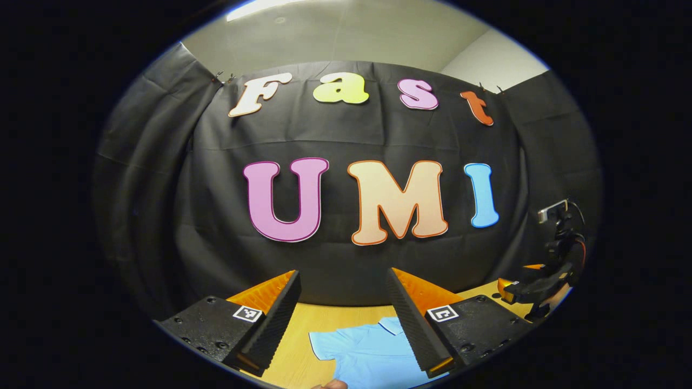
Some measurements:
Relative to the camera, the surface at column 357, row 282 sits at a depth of 20.3 in.
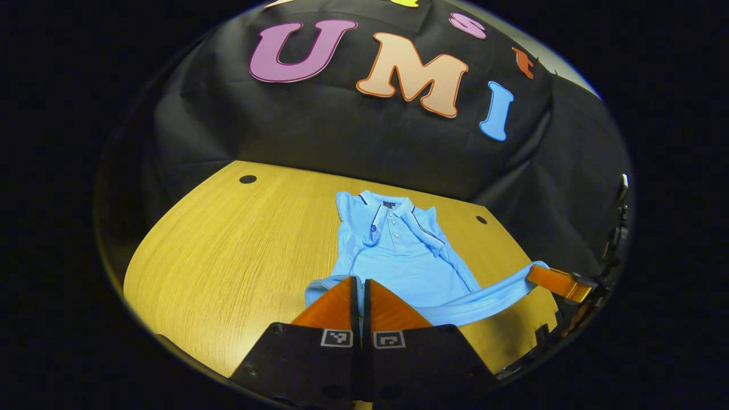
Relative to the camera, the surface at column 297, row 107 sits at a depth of 16.5 in.
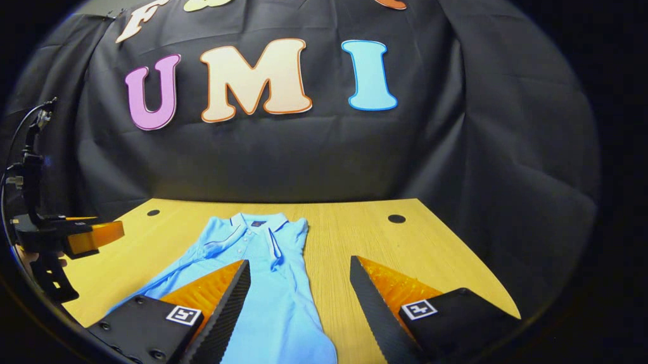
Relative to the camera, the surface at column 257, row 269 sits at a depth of 14.5 in.
